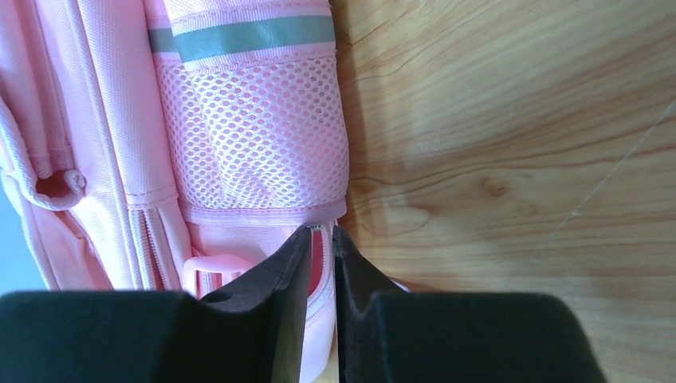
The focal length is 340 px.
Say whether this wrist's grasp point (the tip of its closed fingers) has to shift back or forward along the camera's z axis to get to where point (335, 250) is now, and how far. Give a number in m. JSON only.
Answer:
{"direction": "back", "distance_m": 0.037}

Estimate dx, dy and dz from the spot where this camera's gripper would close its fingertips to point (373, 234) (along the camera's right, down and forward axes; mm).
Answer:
(26, 3, 25)

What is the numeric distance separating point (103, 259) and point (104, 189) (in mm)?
42

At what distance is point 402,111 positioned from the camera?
0.442 feet

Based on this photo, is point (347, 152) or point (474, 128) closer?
point (474, 128)

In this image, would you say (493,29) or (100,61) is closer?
(493,29)

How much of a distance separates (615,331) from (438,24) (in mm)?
111

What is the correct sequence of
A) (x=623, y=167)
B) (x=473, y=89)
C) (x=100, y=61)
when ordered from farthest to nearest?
1. (x=100, y=61)
2. (x=473, y=89)
3. (x=623, y=167)

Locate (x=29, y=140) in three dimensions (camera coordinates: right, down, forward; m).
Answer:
(-0.128, -0.020, 0.142)

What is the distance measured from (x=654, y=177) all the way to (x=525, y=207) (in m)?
0.033

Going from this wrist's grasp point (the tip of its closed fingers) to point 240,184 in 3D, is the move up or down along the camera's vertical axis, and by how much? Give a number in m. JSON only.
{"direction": "up", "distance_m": 0.022}

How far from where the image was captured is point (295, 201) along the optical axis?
0.480ft

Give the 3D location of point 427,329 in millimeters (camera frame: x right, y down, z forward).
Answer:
(9, 13, 31)

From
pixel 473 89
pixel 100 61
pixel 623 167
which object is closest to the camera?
pixel 623 167

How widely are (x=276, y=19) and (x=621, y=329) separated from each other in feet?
0.490

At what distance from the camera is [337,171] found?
5.88 inches

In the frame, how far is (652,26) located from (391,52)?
0.074 metres

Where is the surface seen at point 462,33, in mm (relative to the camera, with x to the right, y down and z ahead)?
(40, -49, 107)

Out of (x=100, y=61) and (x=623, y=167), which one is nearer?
(x=623, y=167)

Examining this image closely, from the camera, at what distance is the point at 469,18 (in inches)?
4.10

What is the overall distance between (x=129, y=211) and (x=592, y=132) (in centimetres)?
17.4

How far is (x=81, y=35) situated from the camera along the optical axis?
5.03 inches

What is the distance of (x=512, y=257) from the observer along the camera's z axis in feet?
0.399

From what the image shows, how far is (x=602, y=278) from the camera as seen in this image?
0.102 meters

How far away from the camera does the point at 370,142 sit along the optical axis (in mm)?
153

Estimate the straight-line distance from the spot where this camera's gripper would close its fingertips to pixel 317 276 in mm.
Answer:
23

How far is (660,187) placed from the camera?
85 mm
